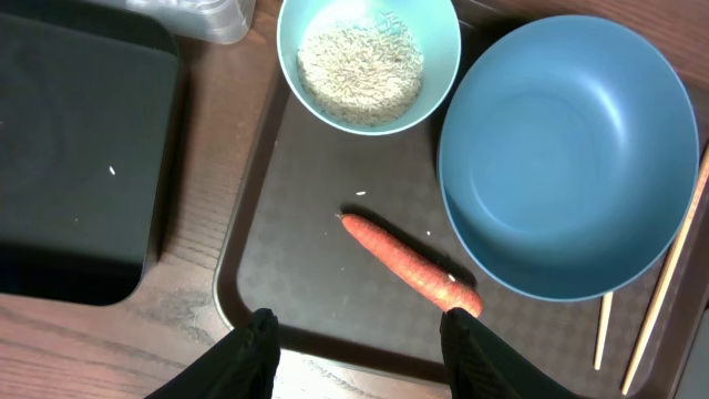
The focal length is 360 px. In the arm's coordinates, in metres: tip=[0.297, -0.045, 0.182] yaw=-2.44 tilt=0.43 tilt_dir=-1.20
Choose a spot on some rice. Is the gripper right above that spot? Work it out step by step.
Rice: pixel (360, 59)
Spot straight below the gripper: (320, 230)
Offset right in the image ≈ 0.027 m
Offset up in the image ≈ 0.126 m
Image right, in the arm's axes = (cos(yaw), sin(yaw)) = (cos(-2.44), sin(-2.44)) = (-0.764, -0.645)
Image up, in the arm's axes = (-sin(yaw), cos(yaw)) = (0.645, -0.764)
Move = offset right · image right + offset up · image up = 0.027 · (-0.764, -0.645) + 0.126 · (0.645, -0.764) = (0.061, -0.114) m
Target = tip + move = (0.297, -0.045) + (0.061, -0.114) = (0.358, -0.159) m
Distance to move = √(0.061² + (-0.114)²) = 0.129 m
Lined up (within 0.02 m)? 0.129 ≥ 0.02, so no
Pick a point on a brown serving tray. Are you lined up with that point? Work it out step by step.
Brown serving tray: pixel (296, 269)
Spot straight below the gripper: (320, 230)
Offset right in the image ≈ -0.019 m
Offset up in the image ≈ -0.031 m
Image right, in the arm's axes = (cos(yaw), sin(yaw)) = (cos(-2.44), sin(-2.44)) = (-0.764, -0.645)
Image up, in the arm's axes = (-sin(yaw), cos(yaw)) = (0.645, -0.764)
Move = offset right · image right + offset up · image up = -0.019 · (-0.764, -0.645) + (-0.031) · (0.645, -0.764) = (-0.005, 0.036) m
Target = tip + move = (0.297, -0.045) + (-0.005, 0.036) = (0.292, -0.009) m
Distance to move = √((-0.005)² + 0.036²) = 0.036 m
Lined up (within 0.02 m)? 0.036 ≥ 0.02, so no
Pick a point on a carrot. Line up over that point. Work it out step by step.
Carrot: pixel (444, 292)
Spot straight below the gripper: (320, 230)
Offset right in the image ≈ 0.091 m
Offset up in the image ≈ -0.044 m
Image right, in the arm's axes = (cos(yaw), sin(yaw)) = (cos(-2.44), sin(-2.44)) = (-0.764, -0.645)
Image up, in the arm's axes = (-sin(yaw), cos(yaw)) = (0.645, -0.764)
Move = offset right · image right + offset up · image up = 0.091 · (-0.764, -0.645) + (-0.044) · (0.645, -0.764) = (-0.098, -0.025) m
Target = tip + move = (0.297, -0.045) + (-0.098, -0.025) = (0.199, -0.070) m
Distance to move = √((-0.098)² + (-0.025)²) = 0.101 m
Lined up before the move (within 0.02 m)? 0.101 ≥ 0.02, so no
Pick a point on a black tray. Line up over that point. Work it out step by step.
Black tray: pixel (90, 59)
Spot straight below the gripper: (320, 230)
Offset right in the image ≈ -0.164 m
Offset up in the image ≈ 0.123 m
Image right, in the arm's axes = (cos(yaw), sin(yaw)) = (cos(-2.44), sin(-2.44)) = (-0.764, -0.645)
Image up, in the arm's axes = (-sin(yaw), cos(yaw)) = (0.645, -0.764)
Move = offset right · image right + offset up · image up = -0.164 · (-0.764, -0.645) + 0.123 · (0.645, -0.764) = (0.205, 0.012) m
Target = tip + move = (0.297, -0.045) + (0.205, 0.012) = (0.502, -0.033) m
Distance to move = √(0.205² + 0.012²) = 0.205 m
Lined up before the move (within 0.02 m)? 0.205 ≥ 0.02, so no
